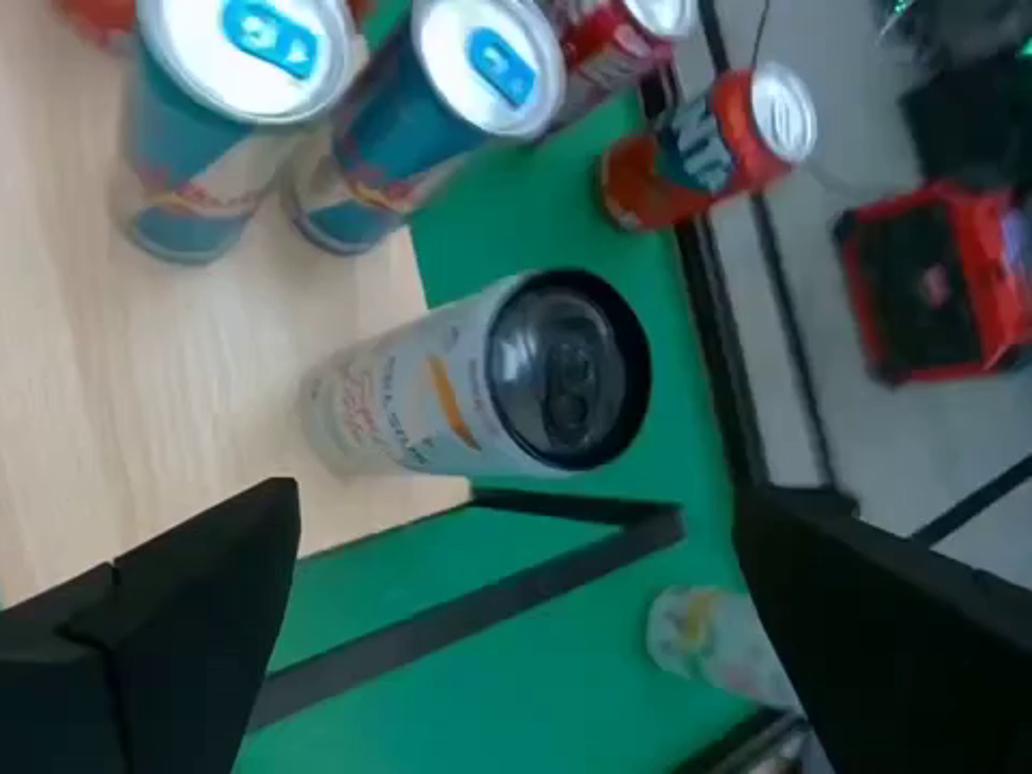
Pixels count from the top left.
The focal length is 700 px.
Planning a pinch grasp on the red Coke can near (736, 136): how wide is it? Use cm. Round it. around 6 cm
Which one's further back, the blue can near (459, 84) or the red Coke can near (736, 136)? the red Coke can
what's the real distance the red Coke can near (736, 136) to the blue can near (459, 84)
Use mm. around 228 mm
